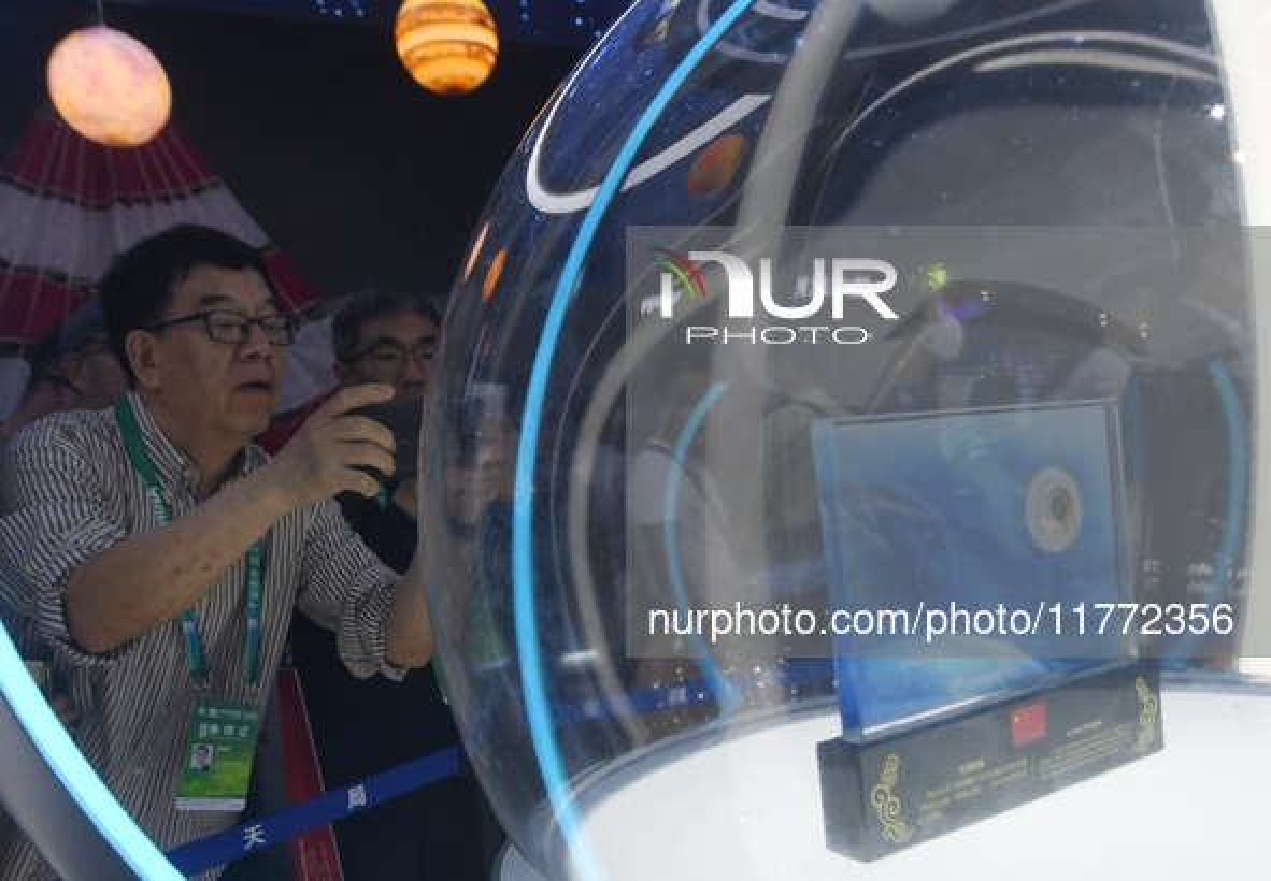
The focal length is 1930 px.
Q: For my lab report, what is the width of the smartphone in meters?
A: 0.08
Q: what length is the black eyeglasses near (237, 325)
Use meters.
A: 0.18
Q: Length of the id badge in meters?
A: 0.13
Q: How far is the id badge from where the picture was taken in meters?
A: 2.23
